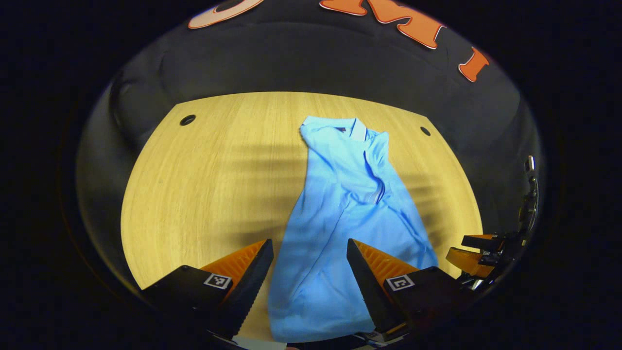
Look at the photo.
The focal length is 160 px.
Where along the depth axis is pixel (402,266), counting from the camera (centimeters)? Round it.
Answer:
8 centimeters or so.
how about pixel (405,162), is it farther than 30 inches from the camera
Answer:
no
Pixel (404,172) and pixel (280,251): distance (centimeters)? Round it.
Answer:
It comes to 34 centimeters.
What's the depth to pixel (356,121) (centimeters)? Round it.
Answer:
Pixel (356,121) sits about 38 centimeters away.
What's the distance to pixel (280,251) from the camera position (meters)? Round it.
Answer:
It's 0.22 meters away.
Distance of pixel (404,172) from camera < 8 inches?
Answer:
no
